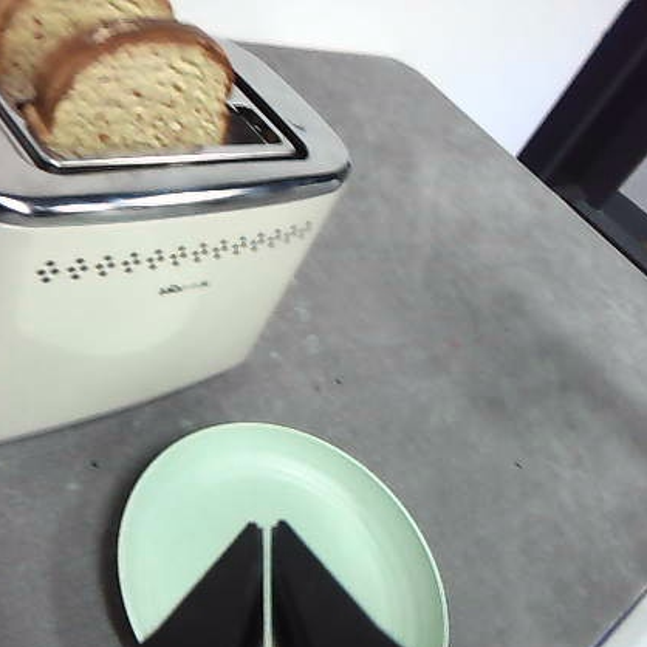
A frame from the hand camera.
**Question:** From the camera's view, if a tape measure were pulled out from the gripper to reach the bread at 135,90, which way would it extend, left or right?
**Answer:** left

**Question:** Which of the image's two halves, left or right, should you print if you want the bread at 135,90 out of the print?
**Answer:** right

